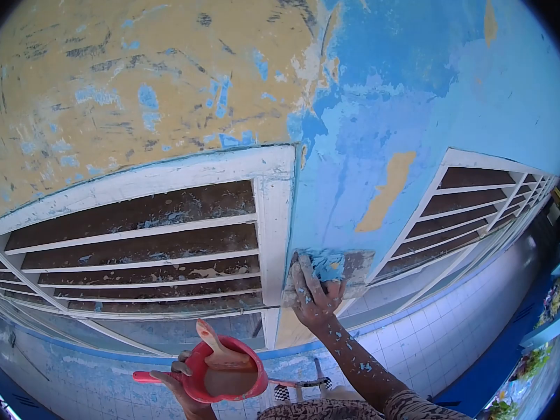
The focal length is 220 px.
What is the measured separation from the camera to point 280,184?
24.0 centimetres

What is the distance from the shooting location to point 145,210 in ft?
0.949

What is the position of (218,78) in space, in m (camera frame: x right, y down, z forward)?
(-0.046, -0.103, 0.140)

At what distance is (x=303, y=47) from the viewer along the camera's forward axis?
0.134m

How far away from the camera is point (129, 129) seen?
0.144 metres

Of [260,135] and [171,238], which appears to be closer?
[260,135]

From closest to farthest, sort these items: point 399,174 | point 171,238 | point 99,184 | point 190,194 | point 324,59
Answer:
point 324,59, point 99,184, point 399,174, point 190,194, point 171,238

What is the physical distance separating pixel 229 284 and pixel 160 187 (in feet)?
1.110

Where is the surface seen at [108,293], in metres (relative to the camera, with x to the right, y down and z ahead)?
(-0.457, 0.217, 0.405)

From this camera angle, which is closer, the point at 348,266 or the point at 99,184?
the point at 99,184

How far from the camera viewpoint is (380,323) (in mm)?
2368

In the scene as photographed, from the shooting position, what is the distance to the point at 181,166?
0.192 m

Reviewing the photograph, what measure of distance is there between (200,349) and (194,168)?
350 millimetres

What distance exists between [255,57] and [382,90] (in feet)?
0.408

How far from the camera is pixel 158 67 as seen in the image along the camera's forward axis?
4.58 inches

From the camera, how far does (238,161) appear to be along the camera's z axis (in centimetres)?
20.6

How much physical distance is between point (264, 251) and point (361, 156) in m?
0.204

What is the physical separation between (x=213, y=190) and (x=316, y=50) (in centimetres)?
25.1

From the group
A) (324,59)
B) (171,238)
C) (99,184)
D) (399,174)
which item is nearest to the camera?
(324,59)

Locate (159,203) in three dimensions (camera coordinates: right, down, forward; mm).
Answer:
(-188, -12, 299)

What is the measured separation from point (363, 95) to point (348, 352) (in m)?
0.427

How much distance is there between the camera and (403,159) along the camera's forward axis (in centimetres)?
24.5
